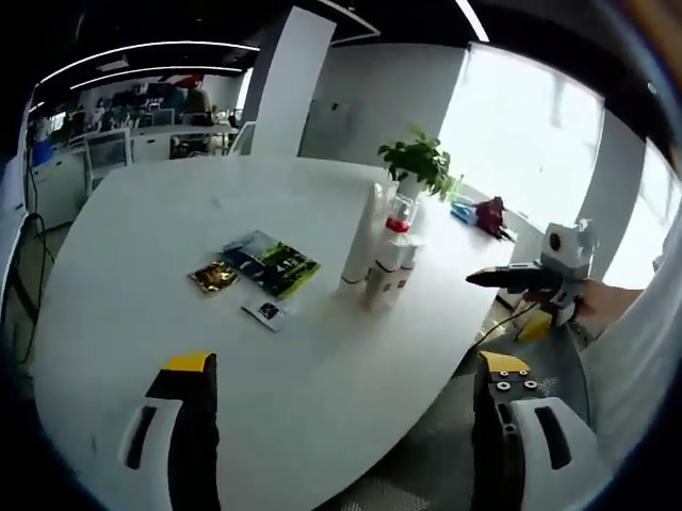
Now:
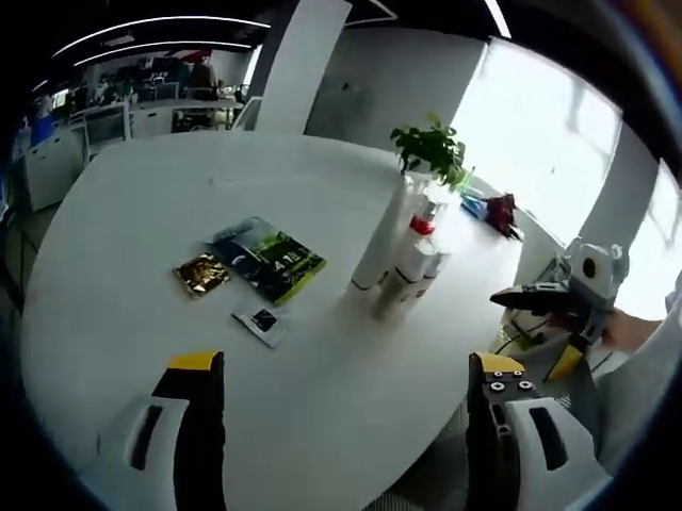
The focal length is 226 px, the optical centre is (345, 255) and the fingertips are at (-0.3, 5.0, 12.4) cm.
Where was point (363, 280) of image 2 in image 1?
[351, 275]
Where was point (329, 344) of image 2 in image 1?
[324, 328]
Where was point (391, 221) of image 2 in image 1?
[367, 224]
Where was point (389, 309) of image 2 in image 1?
[374, 298]
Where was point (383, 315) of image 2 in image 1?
[369, 304]
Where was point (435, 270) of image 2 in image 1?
[411, 262]
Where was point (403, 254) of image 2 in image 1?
[381, 250]
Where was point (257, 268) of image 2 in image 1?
[262, 270]
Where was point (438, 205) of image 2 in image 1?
[411, 207]
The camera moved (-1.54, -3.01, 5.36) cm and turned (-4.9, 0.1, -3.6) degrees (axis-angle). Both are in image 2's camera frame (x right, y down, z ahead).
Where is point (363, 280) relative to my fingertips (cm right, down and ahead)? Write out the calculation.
Match in image 1: (351, 275)
Lens distortion: small
Corrected for the turn = (351, 275) rotated by (4.9, -0.1, 3.6) degrees = (350, 256)
Parallax in y = 256 - 280 = -24 px
Pixels from centre = 256 - 255 = 1 px
Depth = (focal length × move down - pixels from centre × move ahead) / parallax = (226 × (-3.01) - 1 × 5.36) / (-24) = (-680.26 - 5.36) / (-24) = -685.62 / (-24) = 28.6 cm
Right of the camera = (x - centre x) × depth / focal length = (363 - 345) × 28.6 / 226 = 2.3 cm
Down from the camera = (y - centre y) × depth / focal length = (280 - 255) × 28.6 / 226 = 3.2 cm
Offset = (right, down, depth) - fingertips = (2.3, 3.2, 28.6) - (-0.3, 5.0, 12.4) = (2.6, -1.8, 16.2) cm
Is that point where the fingertips would close? no
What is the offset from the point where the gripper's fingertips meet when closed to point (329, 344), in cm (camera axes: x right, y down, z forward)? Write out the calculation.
Match in image 1: (324, 328)
Lens distortion: small
Corrected for the turn = (324, 328) rotated by (4.9, -0.1, 3.6) degrees = (320, 306)
Parallax in y = 306 - 344 = -38 px
Pixels from centre = 306 - 255 = 51 px
Depth = (focal length × move down - pixels from centre × move ahead) / parallax = (226 × (-3.01) - 51 × 5.36) / (-38) = (-680.26 - 273.36) / (-38) = -953.62 / (-38) = 25.1 cm
Right of the camera ≈ -1.8 cm
Down from the camera ≈ 10.5 cm
Offset = (right, down, depth) - fingertips = (-1.8, 10.5, 25.1) - (-0.3, 5.0, 12.4) = (-1.5, 5.5, 12.7) cm
Is that point where the fingertips would close? no
